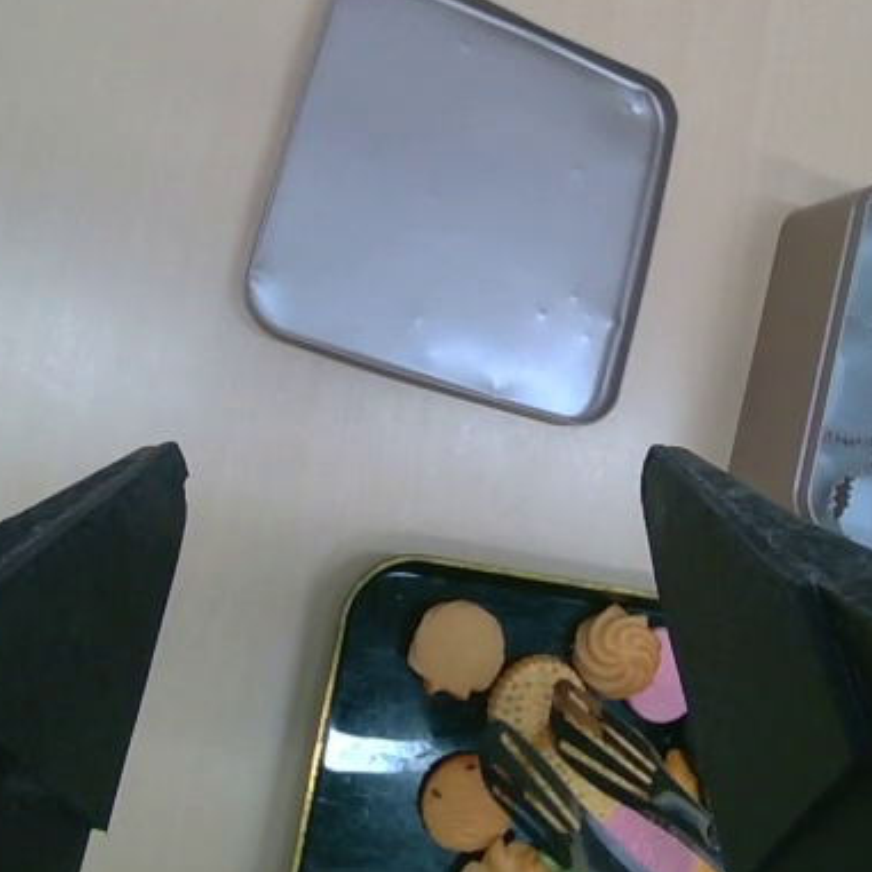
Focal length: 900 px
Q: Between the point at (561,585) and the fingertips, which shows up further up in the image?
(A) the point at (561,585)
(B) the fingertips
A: B
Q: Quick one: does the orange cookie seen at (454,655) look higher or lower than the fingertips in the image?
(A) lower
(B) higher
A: A
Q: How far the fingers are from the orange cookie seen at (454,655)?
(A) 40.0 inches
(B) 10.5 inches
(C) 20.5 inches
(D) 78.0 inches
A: B
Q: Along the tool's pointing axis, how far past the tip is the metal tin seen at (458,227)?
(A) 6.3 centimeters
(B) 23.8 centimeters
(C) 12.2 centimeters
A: B
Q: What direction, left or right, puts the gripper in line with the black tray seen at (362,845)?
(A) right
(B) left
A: B
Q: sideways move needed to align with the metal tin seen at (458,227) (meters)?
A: 0.012 meters to the right
